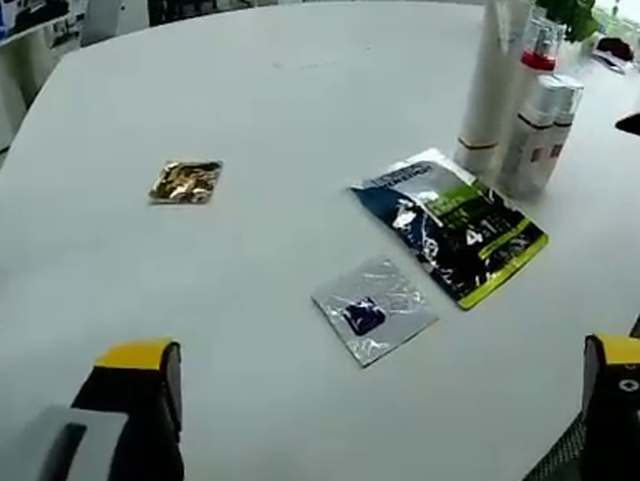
Input: I want the one farther from the camera, point (121,130) or point (143,302).
Output: Point (121,130)
Input: I want the one farther from the camera, point (312,271) or point (435,456).
Output: Point (312,271)
Input: I want the one farther from the camera, point (360,188) or point (428,259).
Output: Point (360,188)
Input: Point (121,130) from point (143,302), distance? [mm]
Output: Approximately 288 mm
Input: Tell me how far into the scene point (552,246) sits, measured from the camera. [mm]
Output: Approximately 264 mm
Input: Distance from point (312,271) to point (435,456)? [mm]
Output: Approximately 155 mm
